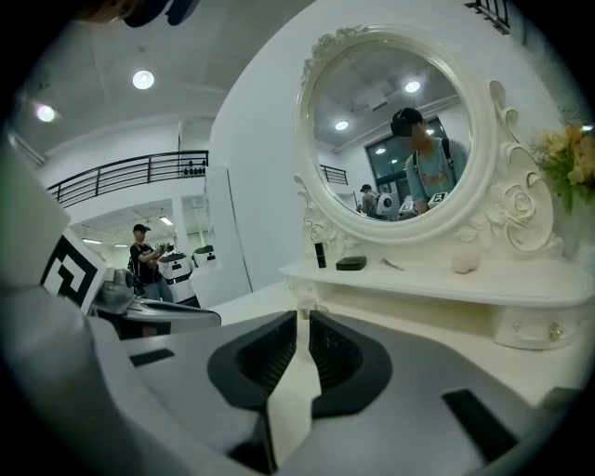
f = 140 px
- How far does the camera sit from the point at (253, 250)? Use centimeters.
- 119 centimeters.
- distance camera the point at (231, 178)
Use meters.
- 1.33 meters.
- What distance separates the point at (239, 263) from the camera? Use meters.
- 1.50 meters.
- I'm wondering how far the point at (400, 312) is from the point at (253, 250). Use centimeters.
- 113 centimeters.
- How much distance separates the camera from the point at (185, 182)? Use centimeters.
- 264 centimeters.
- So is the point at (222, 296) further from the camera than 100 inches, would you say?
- No.
